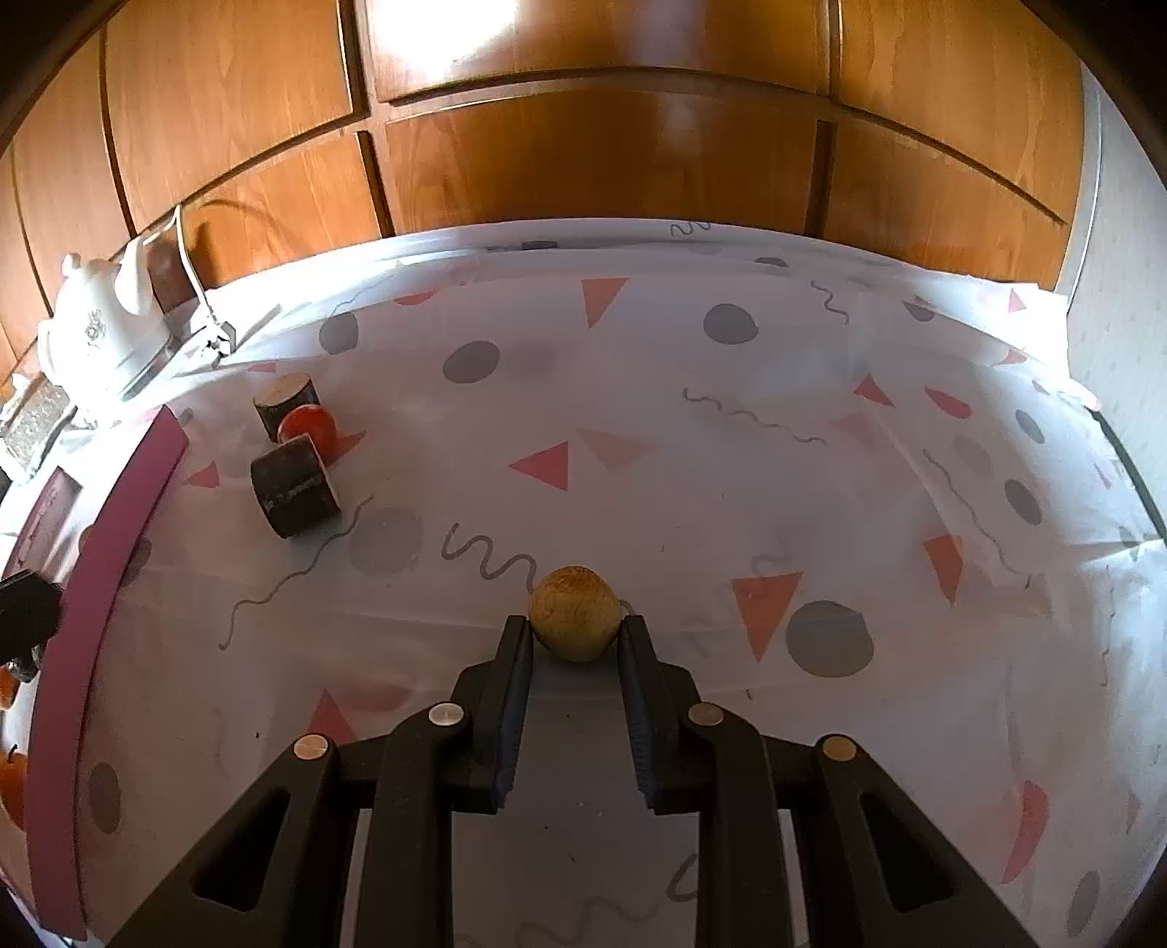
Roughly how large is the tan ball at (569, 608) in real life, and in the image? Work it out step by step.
Real size ≈ 2.5 cm
Opposite edges: (541, 580), (608, 647)
Apparent size = √((608 − 541)² + (647 − 580)²) = 95 px
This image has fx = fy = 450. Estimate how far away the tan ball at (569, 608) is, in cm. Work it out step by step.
Distance = focal length × real size / apparent size = 450 × 2.5 / 95 = 11.8 cm
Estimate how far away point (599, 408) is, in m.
0.194
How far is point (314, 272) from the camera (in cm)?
32.3
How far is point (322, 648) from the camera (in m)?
0.124
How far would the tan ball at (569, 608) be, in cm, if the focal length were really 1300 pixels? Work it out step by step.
Distance = focal length × real size / apparent size = 1300 × 2.5 / 95 = 34.2 cm
